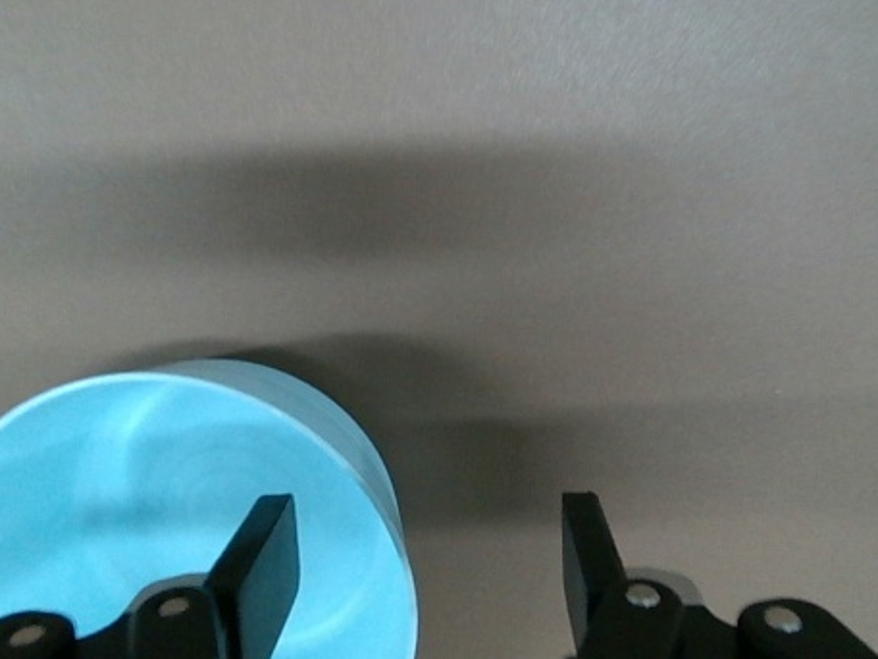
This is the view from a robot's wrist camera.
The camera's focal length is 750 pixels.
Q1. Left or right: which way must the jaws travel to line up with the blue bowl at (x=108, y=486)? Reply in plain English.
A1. Left for the blue bowl.

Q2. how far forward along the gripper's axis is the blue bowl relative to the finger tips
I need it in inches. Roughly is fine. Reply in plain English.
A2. 2 inches forward.

